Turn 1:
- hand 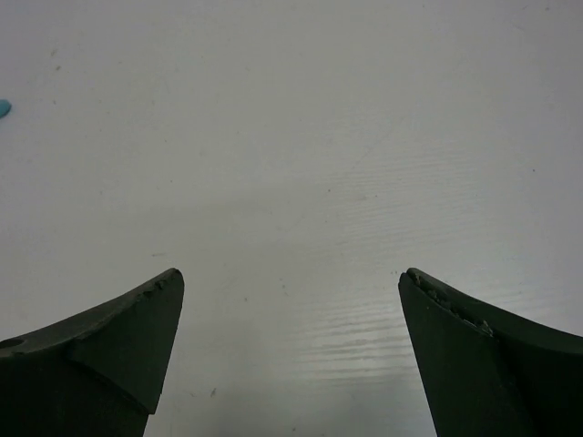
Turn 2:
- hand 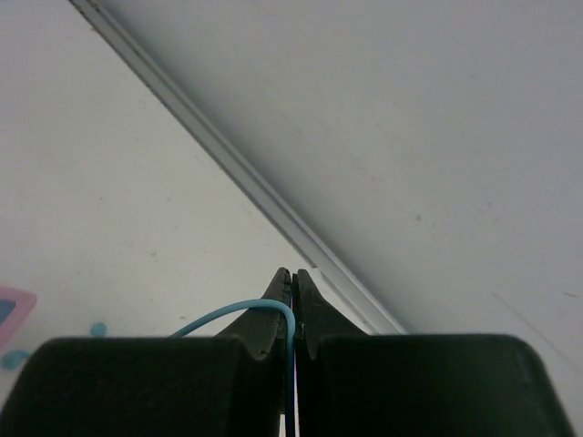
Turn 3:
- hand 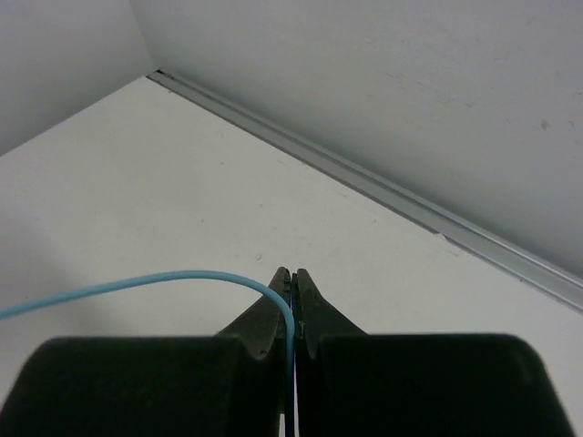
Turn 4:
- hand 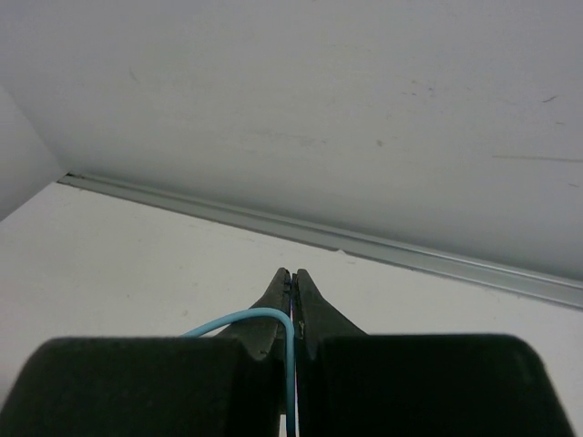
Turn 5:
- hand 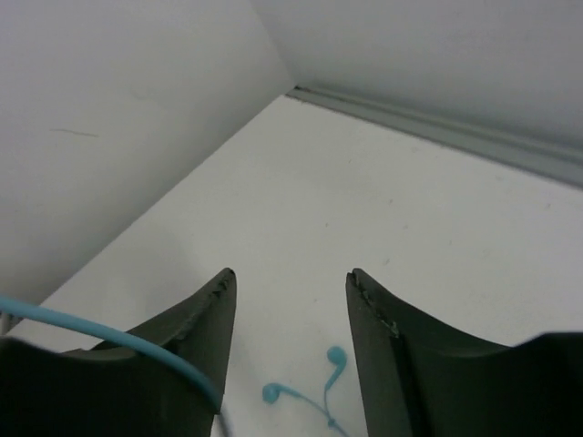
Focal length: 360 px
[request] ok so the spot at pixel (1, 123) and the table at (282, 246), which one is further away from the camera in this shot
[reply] spot at pixel (1, 123)
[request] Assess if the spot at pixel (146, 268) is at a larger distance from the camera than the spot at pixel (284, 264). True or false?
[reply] true
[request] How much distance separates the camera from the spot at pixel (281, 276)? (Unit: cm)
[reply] 42.0
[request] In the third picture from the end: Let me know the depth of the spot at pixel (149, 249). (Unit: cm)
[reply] 45.3
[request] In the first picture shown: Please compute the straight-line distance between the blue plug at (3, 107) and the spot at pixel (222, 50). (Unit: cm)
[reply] 22.0
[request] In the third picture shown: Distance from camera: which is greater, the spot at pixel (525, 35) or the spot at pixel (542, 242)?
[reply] spot at pixel (542, 242)
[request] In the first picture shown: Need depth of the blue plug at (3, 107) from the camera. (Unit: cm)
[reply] 34.4
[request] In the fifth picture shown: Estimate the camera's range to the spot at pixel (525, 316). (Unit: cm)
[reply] 27.4
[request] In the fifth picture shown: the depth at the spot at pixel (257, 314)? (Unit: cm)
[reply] 40.1
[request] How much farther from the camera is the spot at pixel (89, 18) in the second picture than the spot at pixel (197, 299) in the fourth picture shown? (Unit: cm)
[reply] 11.5
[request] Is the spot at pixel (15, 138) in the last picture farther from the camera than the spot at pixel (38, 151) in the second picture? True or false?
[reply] true
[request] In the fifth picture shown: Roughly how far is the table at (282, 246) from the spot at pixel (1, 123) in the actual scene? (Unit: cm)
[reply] 54.3
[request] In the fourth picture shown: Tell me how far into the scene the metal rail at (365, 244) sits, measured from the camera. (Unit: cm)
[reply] 53.7
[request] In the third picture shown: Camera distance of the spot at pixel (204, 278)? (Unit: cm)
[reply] 42.3
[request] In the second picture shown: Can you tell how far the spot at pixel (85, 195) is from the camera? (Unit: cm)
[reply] 44.5
